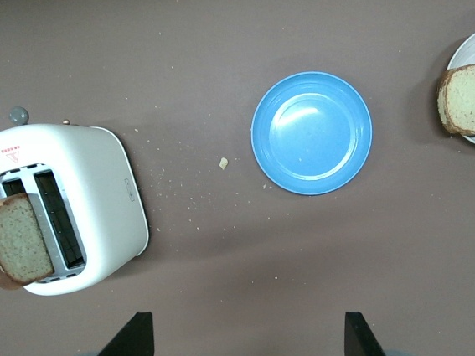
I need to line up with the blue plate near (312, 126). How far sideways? 7.8cm right
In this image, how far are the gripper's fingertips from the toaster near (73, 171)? about 34.8cm
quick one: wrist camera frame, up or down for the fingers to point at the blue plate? up
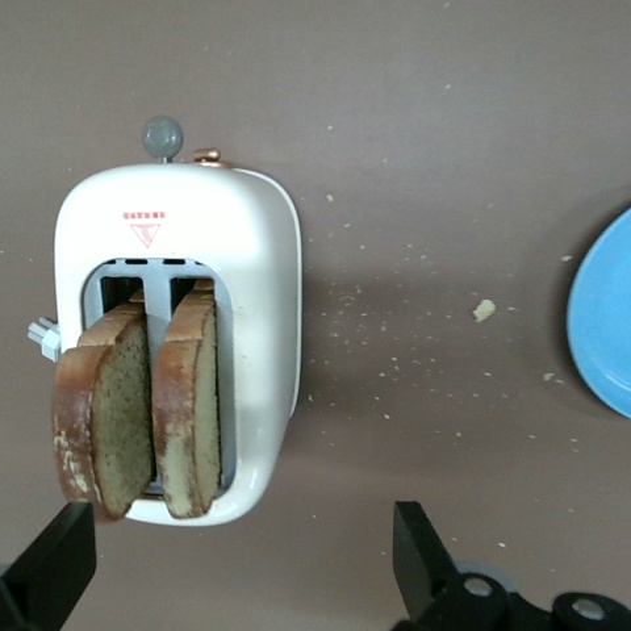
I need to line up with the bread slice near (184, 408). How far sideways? 3.1cm left
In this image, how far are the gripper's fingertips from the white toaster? about 17.0cm
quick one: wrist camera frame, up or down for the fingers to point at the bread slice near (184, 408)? up
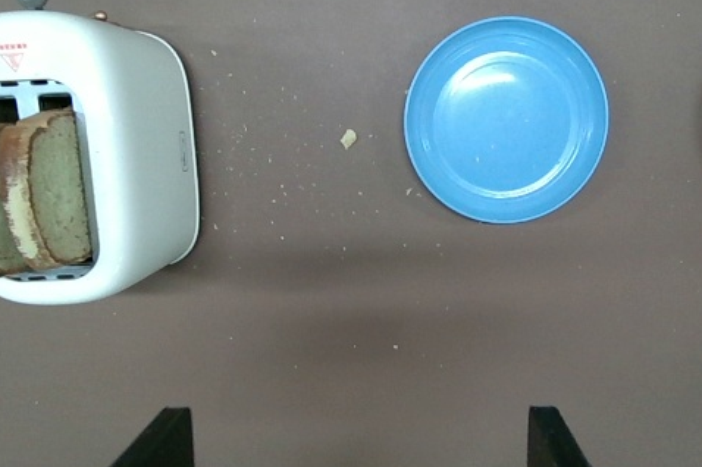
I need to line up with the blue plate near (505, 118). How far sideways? 11.6cm right
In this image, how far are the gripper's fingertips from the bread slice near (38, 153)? about 32.1cm
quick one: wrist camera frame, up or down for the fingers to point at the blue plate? up
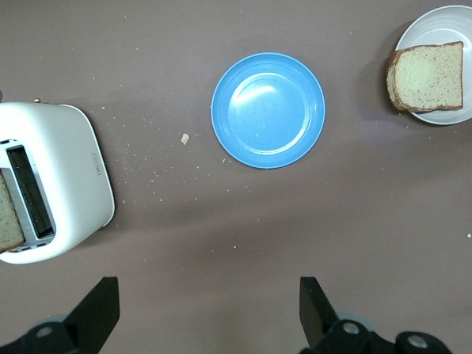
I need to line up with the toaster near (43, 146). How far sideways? 23.8cm left
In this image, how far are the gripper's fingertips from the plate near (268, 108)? about 42.3cm
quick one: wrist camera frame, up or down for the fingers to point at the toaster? up
